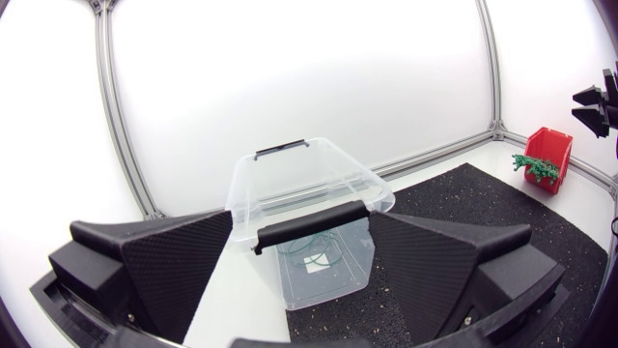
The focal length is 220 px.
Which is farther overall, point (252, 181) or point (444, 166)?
point (444, 166)

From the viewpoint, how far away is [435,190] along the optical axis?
471 millimetres

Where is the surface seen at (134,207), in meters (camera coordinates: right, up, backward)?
(-0.472, -0.142, -0.484)

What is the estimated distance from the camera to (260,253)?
18.8 cm

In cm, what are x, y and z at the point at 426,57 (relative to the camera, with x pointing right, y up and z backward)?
(40.3, 31.9, -56.0)

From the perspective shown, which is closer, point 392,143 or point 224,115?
point 224,115

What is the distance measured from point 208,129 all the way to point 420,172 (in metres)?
0.624

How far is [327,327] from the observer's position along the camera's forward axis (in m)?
0.234

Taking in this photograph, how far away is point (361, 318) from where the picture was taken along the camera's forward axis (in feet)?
0.768

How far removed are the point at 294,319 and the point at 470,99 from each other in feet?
2.919

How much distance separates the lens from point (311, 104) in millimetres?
554

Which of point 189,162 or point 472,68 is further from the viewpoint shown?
point 472,68

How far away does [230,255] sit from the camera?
1.422ft

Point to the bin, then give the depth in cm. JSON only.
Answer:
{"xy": [314, 179], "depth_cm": 61.4}

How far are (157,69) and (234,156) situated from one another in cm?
32.4

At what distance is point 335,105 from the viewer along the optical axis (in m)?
0.564

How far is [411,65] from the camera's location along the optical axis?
56.2cm

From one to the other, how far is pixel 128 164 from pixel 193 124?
229mm
